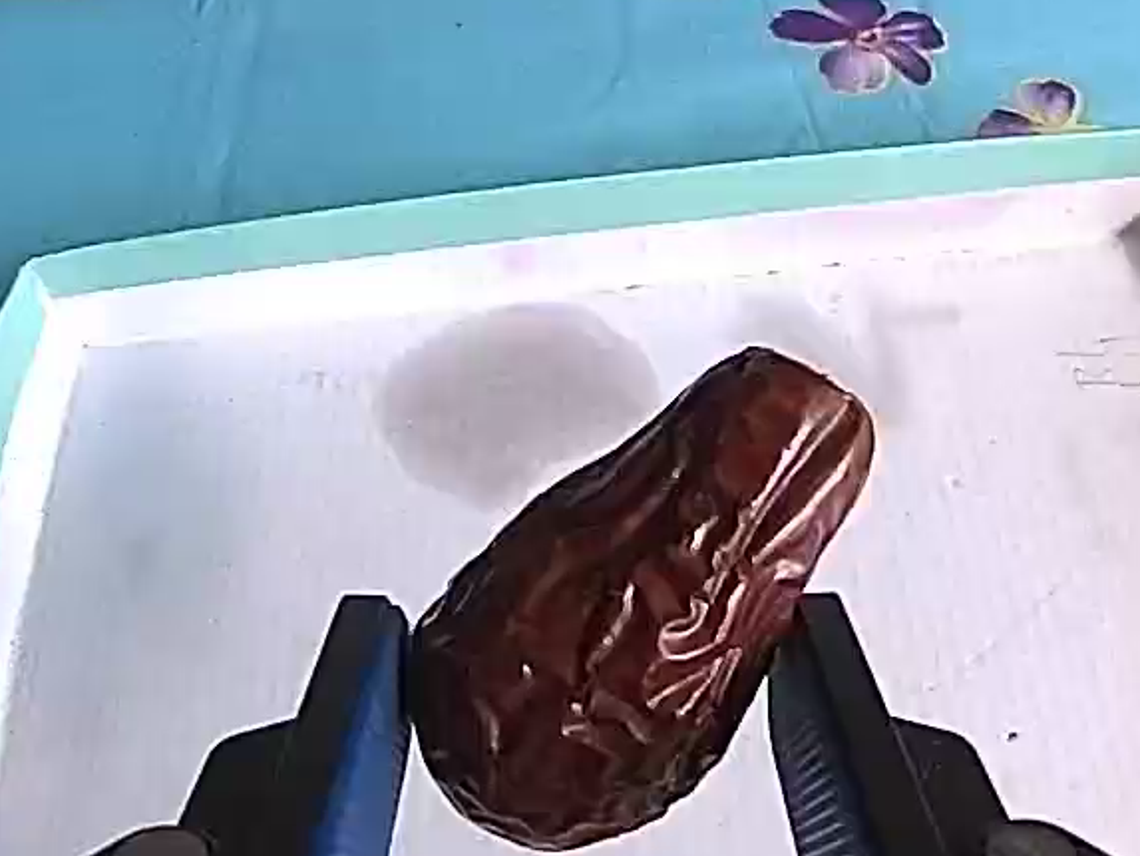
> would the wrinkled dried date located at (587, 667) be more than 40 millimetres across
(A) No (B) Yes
A
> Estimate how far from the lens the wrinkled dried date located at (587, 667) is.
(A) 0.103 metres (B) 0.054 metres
A
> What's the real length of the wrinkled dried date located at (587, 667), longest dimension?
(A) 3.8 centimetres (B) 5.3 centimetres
B
